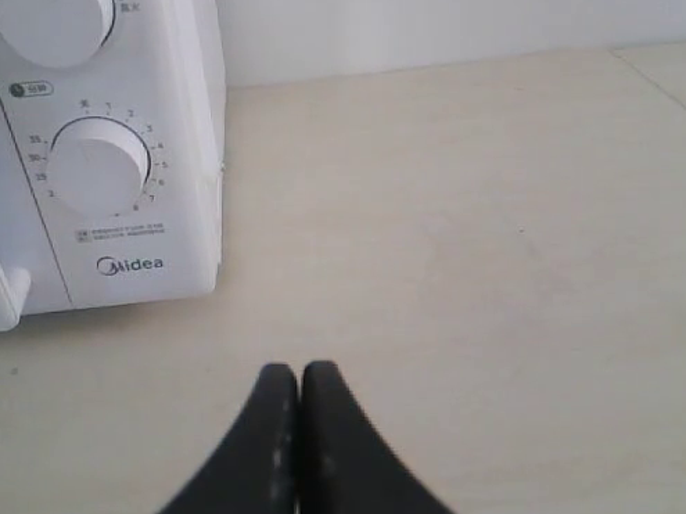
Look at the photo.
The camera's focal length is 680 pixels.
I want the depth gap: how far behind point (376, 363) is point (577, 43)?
31.1 cm
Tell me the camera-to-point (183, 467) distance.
31.6 cm
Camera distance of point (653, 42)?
68.2 cm
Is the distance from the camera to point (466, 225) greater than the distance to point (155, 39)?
yes
